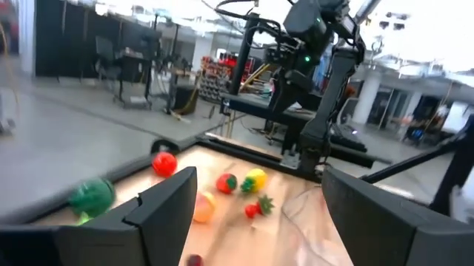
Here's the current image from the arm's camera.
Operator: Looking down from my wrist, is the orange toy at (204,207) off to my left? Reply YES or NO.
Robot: YES.
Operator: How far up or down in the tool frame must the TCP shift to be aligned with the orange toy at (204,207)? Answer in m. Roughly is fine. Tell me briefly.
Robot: You'd move 0.18m down.
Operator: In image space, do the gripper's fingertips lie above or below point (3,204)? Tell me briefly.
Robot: The gripper's fingertips appear above point (3,204) in the shot.
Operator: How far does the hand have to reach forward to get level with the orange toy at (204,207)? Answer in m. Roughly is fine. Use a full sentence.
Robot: To be level with the orange toy at (204,207), the gripper must still advance 0.22m.
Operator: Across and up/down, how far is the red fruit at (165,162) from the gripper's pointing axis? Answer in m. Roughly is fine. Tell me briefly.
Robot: Go 0.16m left and 0.17m down.
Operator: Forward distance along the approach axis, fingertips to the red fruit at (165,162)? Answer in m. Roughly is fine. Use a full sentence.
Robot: Depth-wise, along the approach, the red fruit at (165,162) lies in front of the fingers by 0.35m.
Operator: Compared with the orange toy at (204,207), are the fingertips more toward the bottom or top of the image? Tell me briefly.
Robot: The fingertips are nearer the top of the image than the orange toy at (204,207).
